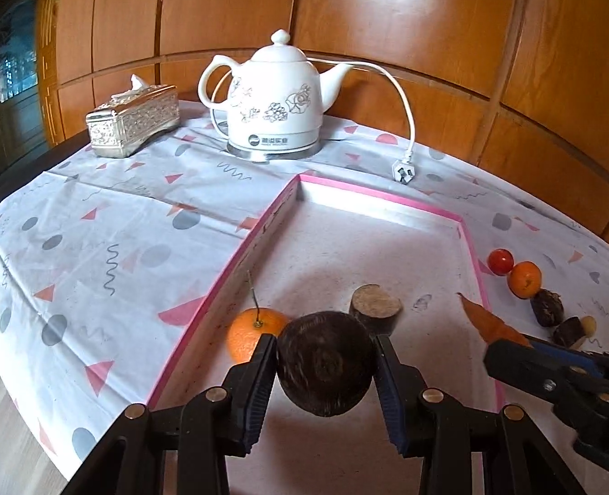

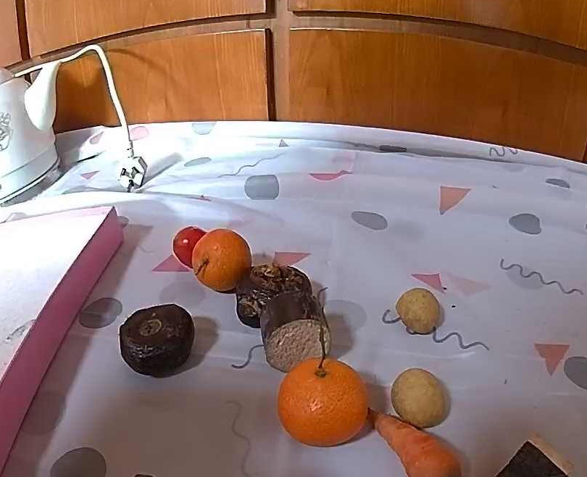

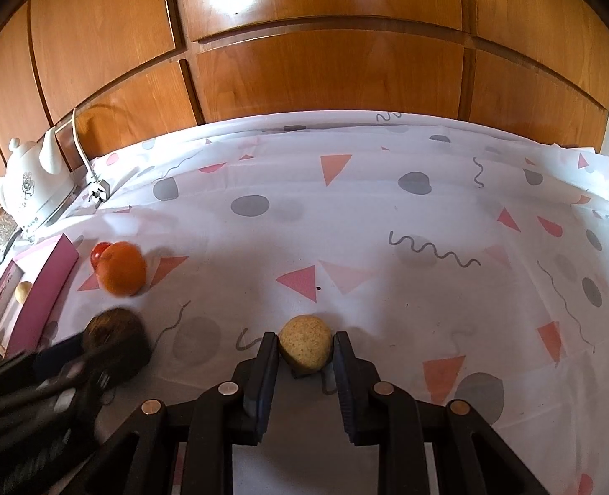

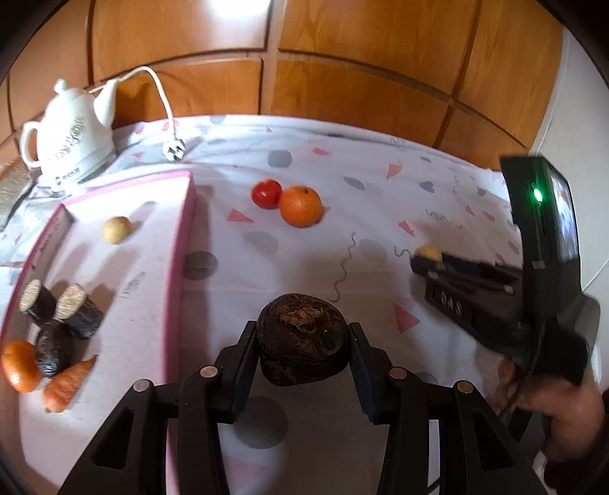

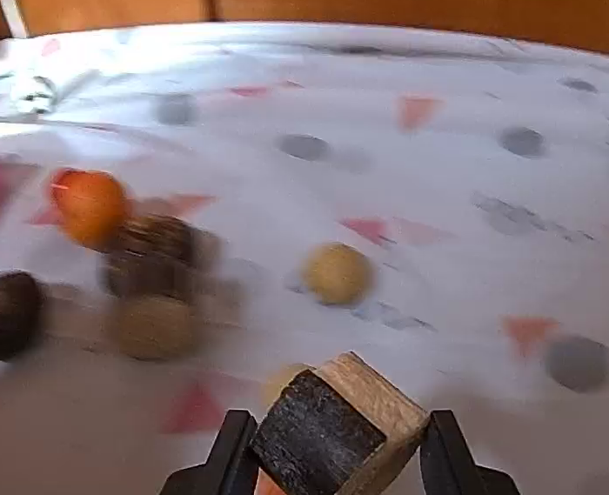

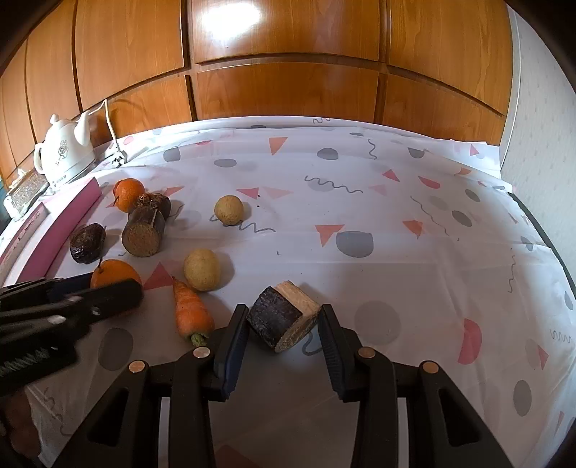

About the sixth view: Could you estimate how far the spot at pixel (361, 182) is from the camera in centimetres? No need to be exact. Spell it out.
twenty-four centimetres
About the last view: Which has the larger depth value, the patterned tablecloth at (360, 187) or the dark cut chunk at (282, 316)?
the patterned tablecloth
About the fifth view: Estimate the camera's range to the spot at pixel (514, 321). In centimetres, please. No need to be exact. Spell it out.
twenty-two centimetres
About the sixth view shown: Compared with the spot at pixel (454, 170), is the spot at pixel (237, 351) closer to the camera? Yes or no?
yes
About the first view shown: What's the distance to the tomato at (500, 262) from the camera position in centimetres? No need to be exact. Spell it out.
twenty-five centimetres
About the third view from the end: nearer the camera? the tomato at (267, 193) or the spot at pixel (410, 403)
the spot at pixel (410, 403)
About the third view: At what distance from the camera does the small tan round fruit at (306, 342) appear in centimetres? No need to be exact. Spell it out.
eleven centimetres
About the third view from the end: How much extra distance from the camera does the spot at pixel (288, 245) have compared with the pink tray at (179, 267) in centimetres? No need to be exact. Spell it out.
five centimetres
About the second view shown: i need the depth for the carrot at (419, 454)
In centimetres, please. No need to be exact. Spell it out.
sixteen centimetres
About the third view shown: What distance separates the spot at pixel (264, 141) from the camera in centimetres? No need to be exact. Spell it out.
thirty centimetres
